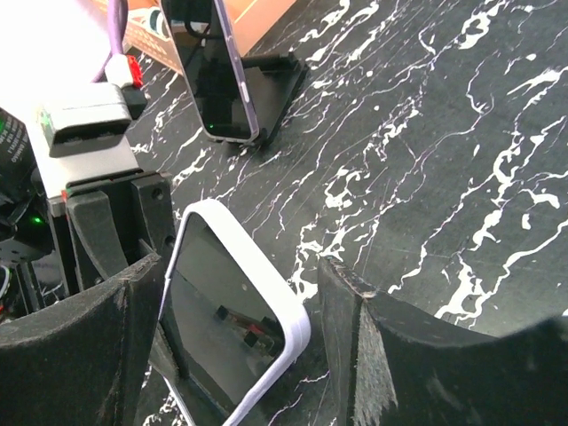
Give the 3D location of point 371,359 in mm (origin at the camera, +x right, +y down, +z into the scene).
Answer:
(18, 31, 82)

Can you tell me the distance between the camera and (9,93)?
649 mm

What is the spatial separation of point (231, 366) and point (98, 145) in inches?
5.89

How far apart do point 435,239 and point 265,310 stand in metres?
0.191

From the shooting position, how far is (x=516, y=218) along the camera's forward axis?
0.897 feet

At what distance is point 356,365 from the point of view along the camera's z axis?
9.4 cm

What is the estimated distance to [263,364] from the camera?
153 millimetres

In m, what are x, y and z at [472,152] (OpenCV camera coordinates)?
(0.147, -0.047, 0.310)

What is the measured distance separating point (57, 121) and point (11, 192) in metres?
0.107

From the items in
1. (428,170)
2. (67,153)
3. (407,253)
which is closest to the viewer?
(67,153)

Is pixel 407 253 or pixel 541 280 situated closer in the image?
pixel 541 280

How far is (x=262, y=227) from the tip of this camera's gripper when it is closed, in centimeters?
21.9

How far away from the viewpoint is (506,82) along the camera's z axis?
1.071 ft

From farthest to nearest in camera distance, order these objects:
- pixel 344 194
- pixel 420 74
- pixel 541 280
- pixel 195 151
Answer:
pixel 195 151, pixel 420 74, pixel 344 194, pixel 541 280

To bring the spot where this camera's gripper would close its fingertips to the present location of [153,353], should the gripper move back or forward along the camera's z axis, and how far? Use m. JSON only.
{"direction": "forward", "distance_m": 0.071}

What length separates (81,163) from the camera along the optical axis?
0.224 meters

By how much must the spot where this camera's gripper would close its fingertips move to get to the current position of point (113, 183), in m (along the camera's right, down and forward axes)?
(-0.086, -0.037, 0.079)

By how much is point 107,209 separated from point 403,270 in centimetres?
20.9

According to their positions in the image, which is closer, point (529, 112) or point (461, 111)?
point (529, 112)

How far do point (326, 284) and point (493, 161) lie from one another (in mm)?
230

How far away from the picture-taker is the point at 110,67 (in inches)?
8.52

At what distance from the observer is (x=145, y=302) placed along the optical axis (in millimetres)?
122

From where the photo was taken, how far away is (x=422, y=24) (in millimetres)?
398

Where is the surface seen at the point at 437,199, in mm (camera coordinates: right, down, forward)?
(118, -11, 304)

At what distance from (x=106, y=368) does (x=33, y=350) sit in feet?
0.112

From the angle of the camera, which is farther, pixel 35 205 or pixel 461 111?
pixel 461 111

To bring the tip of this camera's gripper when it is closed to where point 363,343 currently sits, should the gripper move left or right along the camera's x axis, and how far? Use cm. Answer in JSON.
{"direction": "right", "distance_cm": 3.5}
